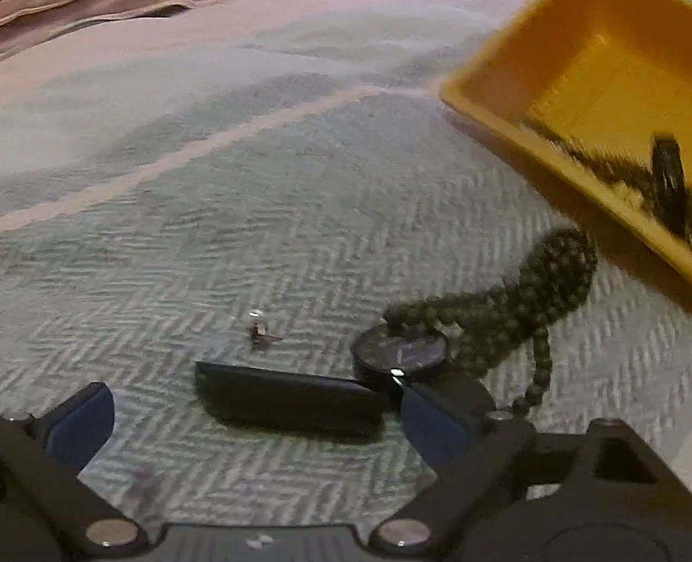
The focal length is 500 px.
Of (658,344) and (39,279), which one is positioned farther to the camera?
(39,279)

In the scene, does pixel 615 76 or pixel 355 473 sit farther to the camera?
pixel 615 76

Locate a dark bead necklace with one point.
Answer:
(526, 299)

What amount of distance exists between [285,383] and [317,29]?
1.575ft

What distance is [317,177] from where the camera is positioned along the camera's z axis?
0.925 ft

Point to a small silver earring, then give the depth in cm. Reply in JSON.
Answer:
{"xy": [259, 329], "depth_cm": 21.3}

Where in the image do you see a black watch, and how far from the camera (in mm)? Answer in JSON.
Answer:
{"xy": [396, 356], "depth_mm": 200}

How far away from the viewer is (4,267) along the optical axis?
22.9 centimetres

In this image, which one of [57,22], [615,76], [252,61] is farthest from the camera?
[57,22]

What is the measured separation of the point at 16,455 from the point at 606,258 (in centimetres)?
27.7

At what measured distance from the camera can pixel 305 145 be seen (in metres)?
0.305

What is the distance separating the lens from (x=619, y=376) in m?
0.191

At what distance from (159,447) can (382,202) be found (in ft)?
0.562

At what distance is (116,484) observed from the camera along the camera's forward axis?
0.149 metres

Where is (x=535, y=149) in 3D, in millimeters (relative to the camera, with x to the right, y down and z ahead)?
(115, -76, 278)

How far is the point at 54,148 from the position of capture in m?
0.325

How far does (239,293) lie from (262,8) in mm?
552

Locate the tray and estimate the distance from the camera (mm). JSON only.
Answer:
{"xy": [494, 75], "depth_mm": 335}

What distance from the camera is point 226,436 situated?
172 mm

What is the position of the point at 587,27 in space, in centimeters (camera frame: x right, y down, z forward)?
(21.4, -20.7, 35.0)

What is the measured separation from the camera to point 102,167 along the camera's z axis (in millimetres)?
302
